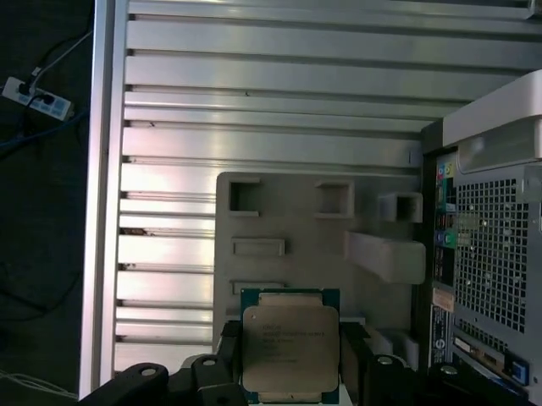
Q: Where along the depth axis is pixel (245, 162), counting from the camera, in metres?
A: I'd estimate 0.370 m.
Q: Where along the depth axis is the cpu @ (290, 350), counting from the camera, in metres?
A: I'd estimate 0.147 m.
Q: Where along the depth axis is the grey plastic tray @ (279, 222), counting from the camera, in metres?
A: I'd estimate 0.363 m.
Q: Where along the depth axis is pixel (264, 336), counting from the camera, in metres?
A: I'd estimate 0.149 m.
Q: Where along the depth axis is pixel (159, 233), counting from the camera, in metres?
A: I'd estimate 0.369 m.
